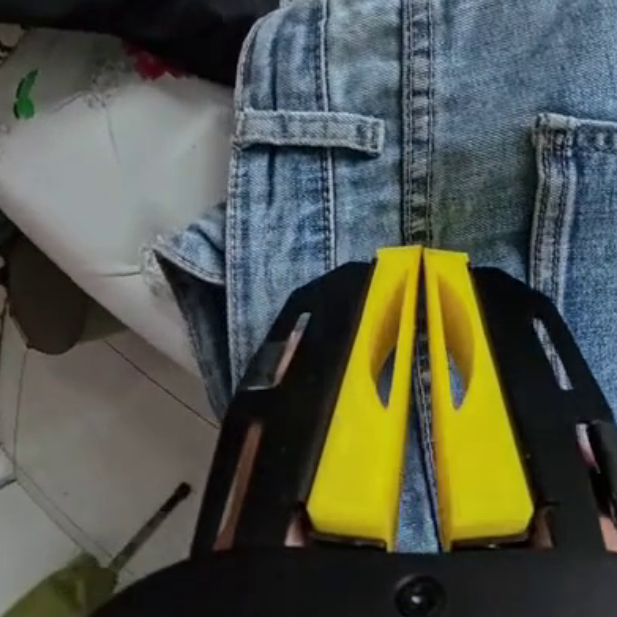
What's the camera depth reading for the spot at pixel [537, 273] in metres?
In this image, the depth of the spot at pixel [537, 273] is roughly 0.142m.
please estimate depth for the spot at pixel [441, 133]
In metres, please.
The spot at pixel [441, 133] is at a depth of 0.147m.
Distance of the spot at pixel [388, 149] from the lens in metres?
The z-distance from the camera to the spot at pixel [388, 149] is 0.157m.
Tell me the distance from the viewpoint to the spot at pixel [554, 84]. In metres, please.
By my estimate, the spot at pixel [554, 84] is 0.123m from the camera.
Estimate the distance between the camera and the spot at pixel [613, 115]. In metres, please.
The distance between the lens and the spot at pixel [613, 115] is 0.117m.
